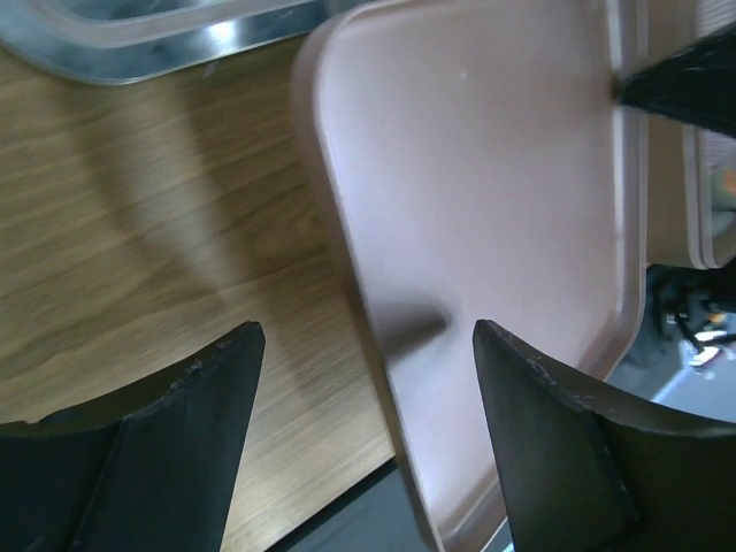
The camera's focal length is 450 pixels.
the spot at [518, 447] range from camera:
108 mm
camera depth of the spot at [631, 221]:
236 mm
closer to camera (the spot at [294, 299] vs the spot at [374, 243]):
the spot at [374, 243]
depth to the spot at [357, 436]:
241 mm
